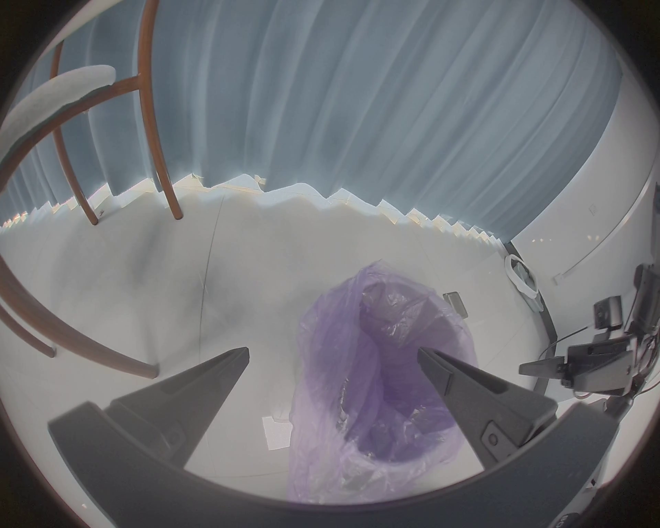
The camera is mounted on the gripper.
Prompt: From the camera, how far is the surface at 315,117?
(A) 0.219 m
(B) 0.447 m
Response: (B) 0.447 m

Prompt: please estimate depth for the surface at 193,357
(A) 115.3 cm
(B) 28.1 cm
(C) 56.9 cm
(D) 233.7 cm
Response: (B) 28.1 cm

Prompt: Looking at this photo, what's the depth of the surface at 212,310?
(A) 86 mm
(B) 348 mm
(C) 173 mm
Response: (B) 348 mm

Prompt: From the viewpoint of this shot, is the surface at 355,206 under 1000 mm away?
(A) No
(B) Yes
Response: (B) Yes

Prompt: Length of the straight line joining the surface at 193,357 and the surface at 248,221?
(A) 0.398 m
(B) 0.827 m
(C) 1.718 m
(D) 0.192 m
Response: (A) 0.398 m

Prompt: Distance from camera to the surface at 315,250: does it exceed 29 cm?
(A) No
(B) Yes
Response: (B) Yes

